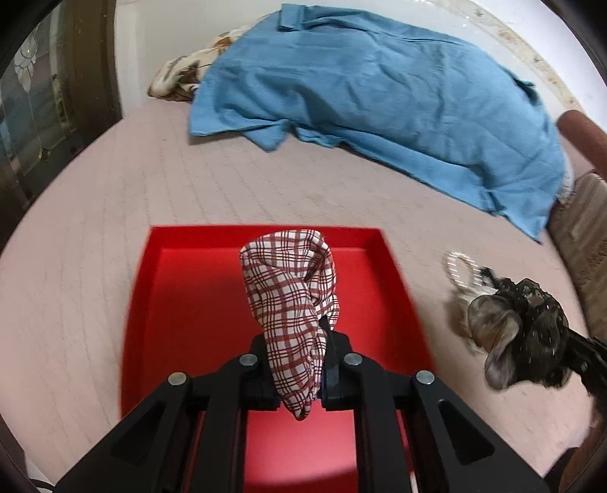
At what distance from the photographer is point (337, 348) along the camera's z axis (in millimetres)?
88

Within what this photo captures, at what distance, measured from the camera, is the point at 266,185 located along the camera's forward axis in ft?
0.994

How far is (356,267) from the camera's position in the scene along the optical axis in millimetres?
238

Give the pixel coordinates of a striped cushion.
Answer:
(584, 235)

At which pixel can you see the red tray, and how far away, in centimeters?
(182, 303), 18.0 centimeters

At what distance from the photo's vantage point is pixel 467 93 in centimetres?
29.7

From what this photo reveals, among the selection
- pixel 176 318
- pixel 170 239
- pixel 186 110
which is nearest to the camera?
pixel 176 318

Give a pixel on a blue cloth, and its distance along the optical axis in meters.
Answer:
[379, 99], 0.346 meters

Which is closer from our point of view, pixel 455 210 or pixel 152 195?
pixel 152 195

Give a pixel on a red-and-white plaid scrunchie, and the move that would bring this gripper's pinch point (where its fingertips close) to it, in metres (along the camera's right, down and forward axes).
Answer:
(292, 288), offset (-0.003, -0.022, -0.044)

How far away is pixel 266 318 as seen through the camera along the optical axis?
0.081m

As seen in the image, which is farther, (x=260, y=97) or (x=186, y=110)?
(x=186, y=110)

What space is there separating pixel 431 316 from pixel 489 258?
204mm

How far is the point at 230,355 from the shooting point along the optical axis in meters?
0.163

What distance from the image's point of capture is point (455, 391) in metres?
0.169

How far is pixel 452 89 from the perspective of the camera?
304 mm

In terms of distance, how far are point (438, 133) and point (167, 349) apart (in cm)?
54.2

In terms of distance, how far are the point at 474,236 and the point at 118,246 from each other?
52.4 cm

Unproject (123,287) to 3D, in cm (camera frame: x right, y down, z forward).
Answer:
(-17.5, 3.2, 17.8)

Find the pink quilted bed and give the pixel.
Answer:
[114,212]

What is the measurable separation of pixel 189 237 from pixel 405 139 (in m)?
0.427

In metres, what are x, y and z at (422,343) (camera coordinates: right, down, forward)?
(0.102, 0.075, 0.167)
